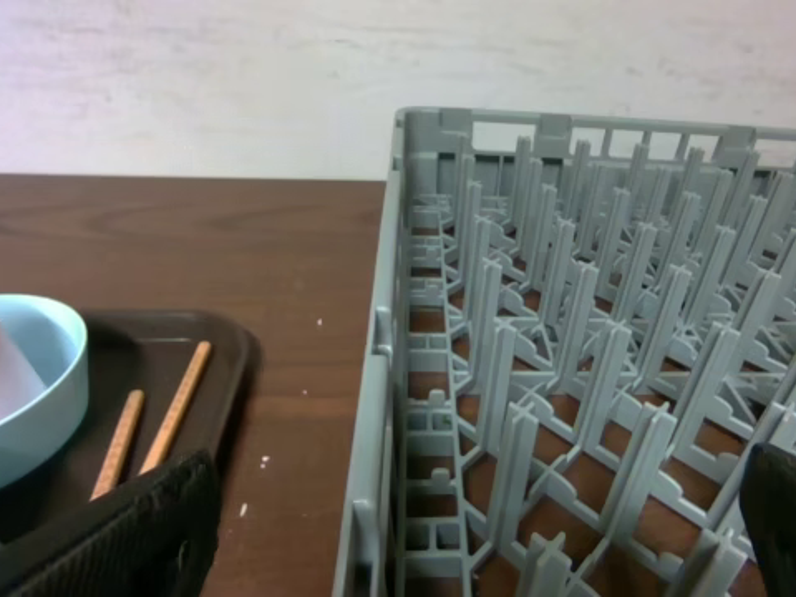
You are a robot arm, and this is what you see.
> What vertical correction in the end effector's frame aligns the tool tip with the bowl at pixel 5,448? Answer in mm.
Go 89 mm down.
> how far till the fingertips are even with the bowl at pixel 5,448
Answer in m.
0.114 m or so.
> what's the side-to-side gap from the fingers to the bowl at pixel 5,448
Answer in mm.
206 mm to the left, roughly.
